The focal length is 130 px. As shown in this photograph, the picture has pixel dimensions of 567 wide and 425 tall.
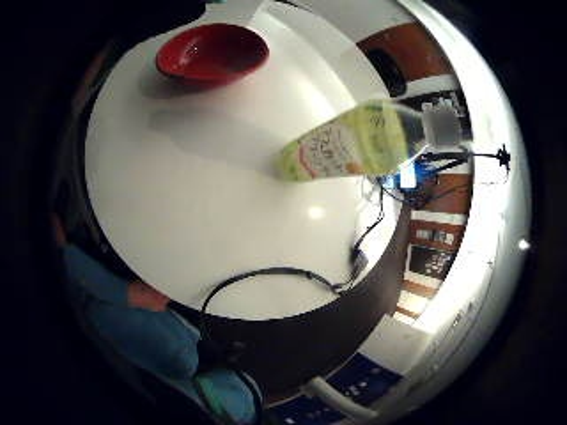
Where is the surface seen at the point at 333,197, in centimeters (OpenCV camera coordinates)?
(10.0, -1.6, 27.9)

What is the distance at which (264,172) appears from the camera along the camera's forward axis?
198 mm

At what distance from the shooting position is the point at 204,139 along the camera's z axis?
0.15 meters

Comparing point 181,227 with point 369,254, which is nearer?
point 181,227

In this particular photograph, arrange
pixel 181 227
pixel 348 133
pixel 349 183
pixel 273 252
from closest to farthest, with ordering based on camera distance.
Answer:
pixel 348 133 → pixel 181 227 → pixel 273 252 → pixel 349 183

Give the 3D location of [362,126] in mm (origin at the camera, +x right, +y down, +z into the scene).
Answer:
(54, -56, 79)

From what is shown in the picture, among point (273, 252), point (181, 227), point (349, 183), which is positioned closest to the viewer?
point (181, 227)

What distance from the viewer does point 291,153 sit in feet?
0.58

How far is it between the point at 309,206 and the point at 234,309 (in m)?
0.22

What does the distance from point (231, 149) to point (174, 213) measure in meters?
0.12

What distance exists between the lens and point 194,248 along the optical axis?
0.487 feet

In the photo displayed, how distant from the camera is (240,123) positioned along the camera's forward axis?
0.580ft

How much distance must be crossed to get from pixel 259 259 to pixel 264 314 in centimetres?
11.6

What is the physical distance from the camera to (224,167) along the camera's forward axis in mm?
169

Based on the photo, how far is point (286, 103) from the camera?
21.0 cm

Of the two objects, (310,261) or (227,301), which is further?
(310,261)

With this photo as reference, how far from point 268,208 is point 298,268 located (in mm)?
128

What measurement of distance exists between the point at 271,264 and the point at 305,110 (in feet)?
0.96

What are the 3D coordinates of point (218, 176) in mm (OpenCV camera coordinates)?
(-93, -39, 166)

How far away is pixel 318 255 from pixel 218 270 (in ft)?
0.61

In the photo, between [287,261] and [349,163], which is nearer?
[349,163]

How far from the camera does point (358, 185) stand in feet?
1.12

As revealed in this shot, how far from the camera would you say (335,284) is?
11.52 inches
